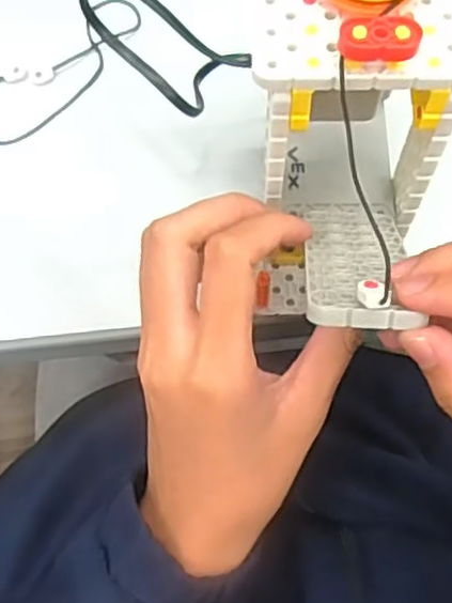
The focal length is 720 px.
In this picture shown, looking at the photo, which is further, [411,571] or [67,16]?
[67,16]

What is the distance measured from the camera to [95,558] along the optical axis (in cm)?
28.6

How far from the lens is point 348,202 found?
31.4 centimetres

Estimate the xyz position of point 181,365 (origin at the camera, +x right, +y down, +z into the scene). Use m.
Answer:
(-0.015, 0.022, 0.251)

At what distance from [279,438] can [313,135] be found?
0.457 ft

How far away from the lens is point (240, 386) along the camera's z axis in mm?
247

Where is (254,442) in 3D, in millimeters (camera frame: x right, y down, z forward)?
(11, 51, 261)

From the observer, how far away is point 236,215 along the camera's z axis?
264 millimetres

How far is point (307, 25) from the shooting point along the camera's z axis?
0.230 meters

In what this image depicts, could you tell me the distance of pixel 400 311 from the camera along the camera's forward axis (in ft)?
0.706

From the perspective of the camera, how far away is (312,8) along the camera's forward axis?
23.3cm

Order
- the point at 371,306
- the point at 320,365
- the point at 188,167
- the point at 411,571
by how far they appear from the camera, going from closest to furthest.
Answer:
the point at 371,306 < the point at 320,365 < the point at 411,571 < the point at 188,167

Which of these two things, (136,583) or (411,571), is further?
(411,571)

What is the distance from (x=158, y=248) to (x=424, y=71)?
0.105 meters

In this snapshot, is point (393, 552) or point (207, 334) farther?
point (393, 552)

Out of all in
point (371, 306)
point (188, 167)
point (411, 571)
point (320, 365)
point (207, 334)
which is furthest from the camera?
point (188, 167)

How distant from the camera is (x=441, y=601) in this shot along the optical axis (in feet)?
1.002

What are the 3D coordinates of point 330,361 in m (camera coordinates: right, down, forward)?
(0.040, 0.023, 0.269)

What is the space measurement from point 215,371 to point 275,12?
118mm

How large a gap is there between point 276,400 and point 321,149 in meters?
0.120

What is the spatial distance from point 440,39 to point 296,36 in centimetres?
4.6

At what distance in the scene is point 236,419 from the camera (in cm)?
25.2

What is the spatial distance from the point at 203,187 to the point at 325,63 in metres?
0.153
